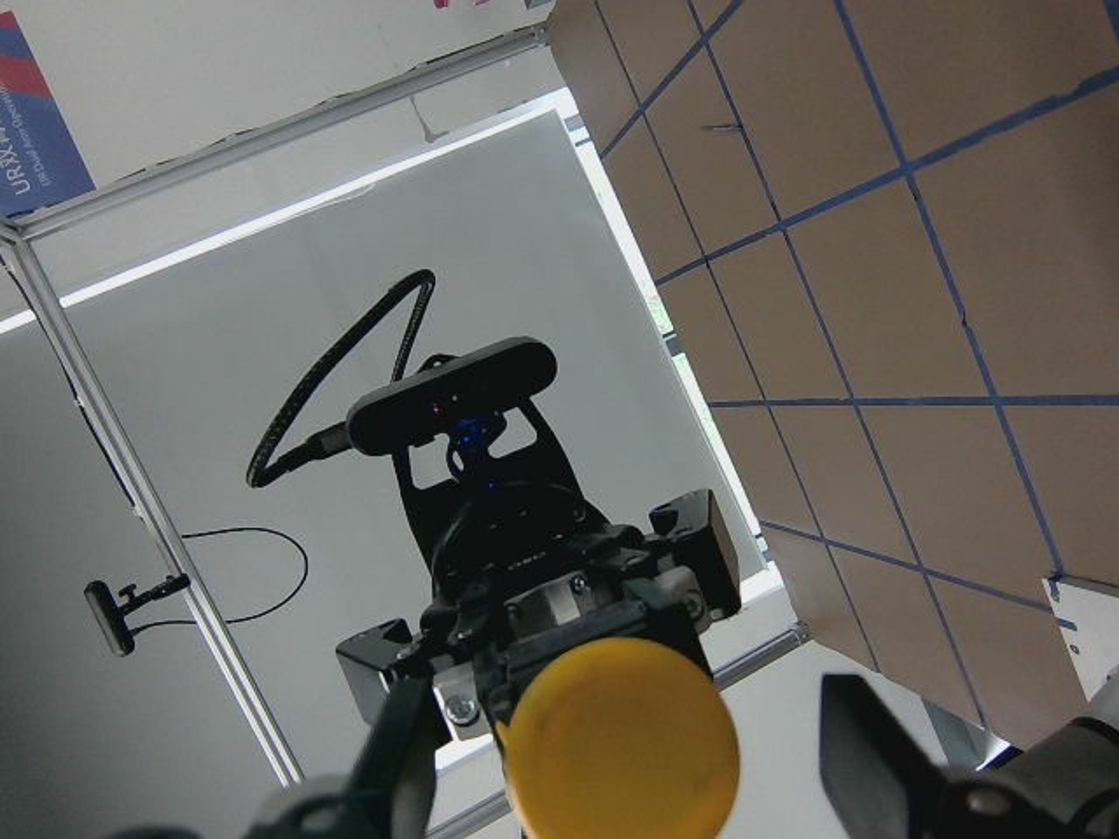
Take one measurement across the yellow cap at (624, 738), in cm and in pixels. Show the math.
Real size ≈ 3.8 cm
Edges: (500, 738), (735, 738)
Size in the image = 735 - 500 = 235 px
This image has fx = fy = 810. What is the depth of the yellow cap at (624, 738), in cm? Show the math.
Depth = focal length · real size / size in the image = 810 · 3.8 / 235 = 13.1 cm
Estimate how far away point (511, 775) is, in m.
0.130
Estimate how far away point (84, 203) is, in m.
1.272
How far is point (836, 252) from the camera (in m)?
0.916
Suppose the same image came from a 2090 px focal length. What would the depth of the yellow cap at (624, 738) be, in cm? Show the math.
Depth = focal length · real size / size in the image = 2090 · 3.8 / 235 = 33.8 cm
